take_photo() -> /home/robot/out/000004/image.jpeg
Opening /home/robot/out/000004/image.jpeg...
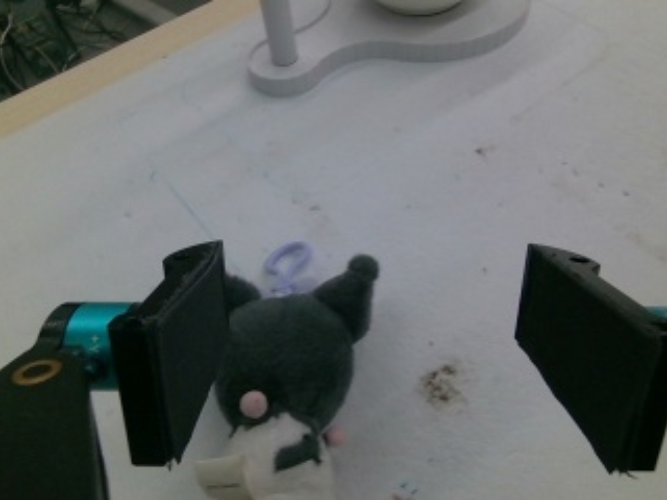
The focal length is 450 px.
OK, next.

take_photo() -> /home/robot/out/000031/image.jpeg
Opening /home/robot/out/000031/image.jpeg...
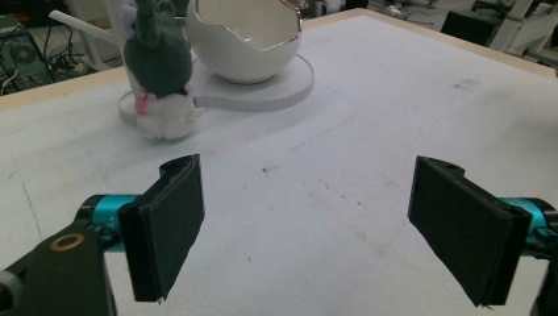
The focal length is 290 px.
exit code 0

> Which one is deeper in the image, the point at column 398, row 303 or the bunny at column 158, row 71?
The bunny at column 158, row 71
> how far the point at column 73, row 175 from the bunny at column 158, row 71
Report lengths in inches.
4.7 inches
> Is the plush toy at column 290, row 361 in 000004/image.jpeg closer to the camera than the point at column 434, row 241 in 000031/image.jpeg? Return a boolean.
False
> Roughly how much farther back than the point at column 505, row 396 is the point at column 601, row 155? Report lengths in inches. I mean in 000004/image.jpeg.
2.9 inches
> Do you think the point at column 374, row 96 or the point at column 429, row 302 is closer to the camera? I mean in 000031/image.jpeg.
The point at column 429, row 302
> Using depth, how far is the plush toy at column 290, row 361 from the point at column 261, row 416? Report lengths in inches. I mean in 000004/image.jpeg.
0.9 inches
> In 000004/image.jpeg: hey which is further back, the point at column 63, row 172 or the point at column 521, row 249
The point at column 63, row 172
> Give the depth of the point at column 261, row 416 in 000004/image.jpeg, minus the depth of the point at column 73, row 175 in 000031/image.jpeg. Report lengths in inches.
-3.2 inches
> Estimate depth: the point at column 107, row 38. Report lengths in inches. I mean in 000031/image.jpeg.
10.1 inches
